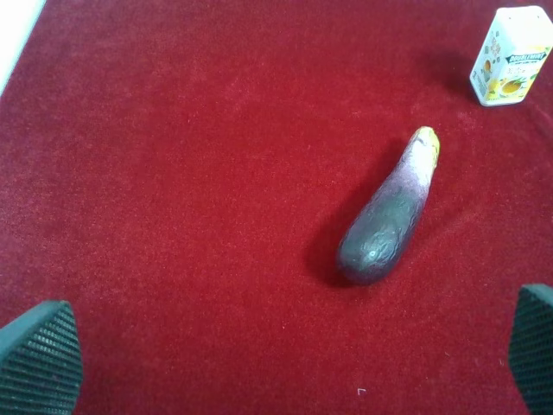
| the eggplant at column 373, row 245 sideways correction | 0.07 metres to the right |
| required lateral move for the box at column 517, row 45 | Right |
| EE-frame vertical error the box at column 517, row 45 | 0.02 metres up |
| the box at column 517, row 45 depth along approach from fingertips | 0.36 metres |
